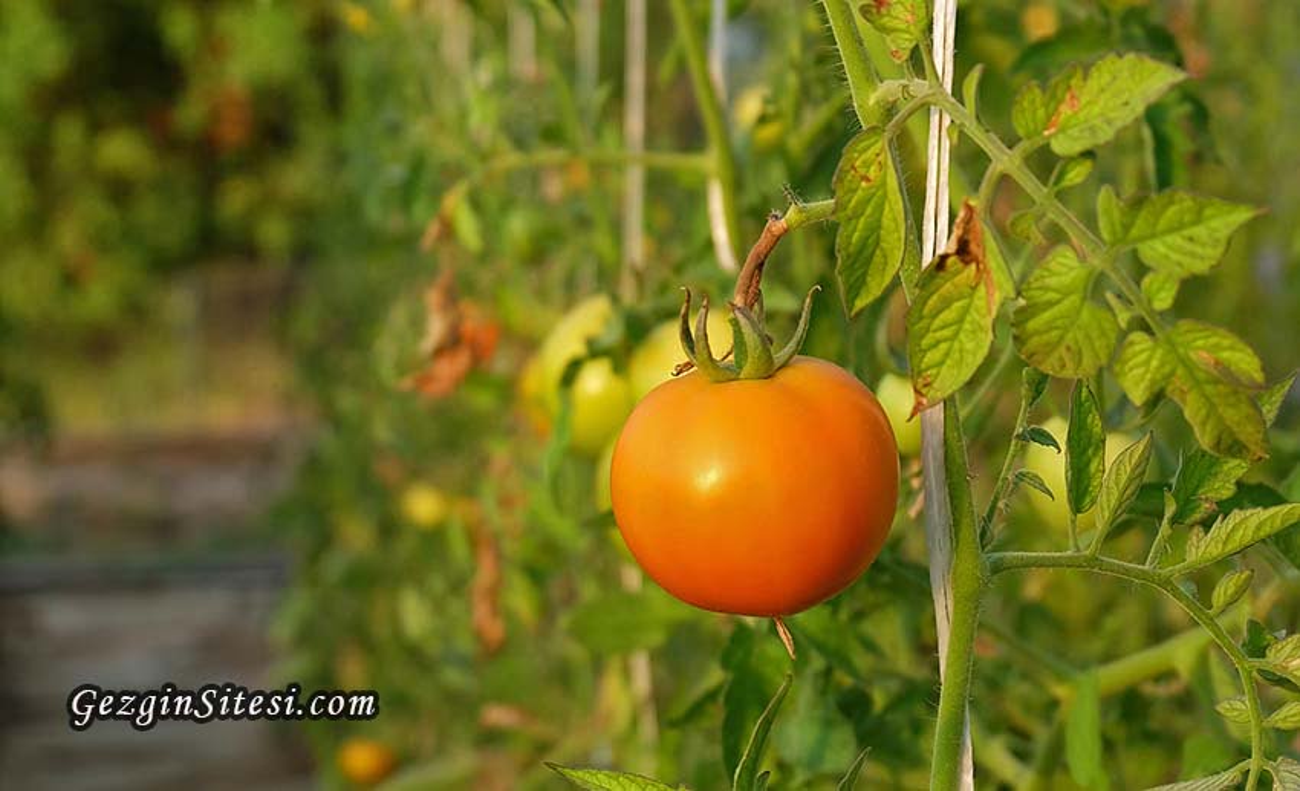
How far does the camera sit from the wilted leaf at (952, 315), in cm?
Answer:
55.9 centimeters
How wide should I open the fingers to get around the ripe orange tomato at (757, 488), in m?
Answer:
0.070 meters
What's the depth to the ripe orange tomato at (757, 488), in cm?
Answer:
56.0 centimeters
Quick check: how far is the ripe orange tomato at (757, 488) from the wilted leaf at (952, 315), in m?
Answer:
0.063 meters
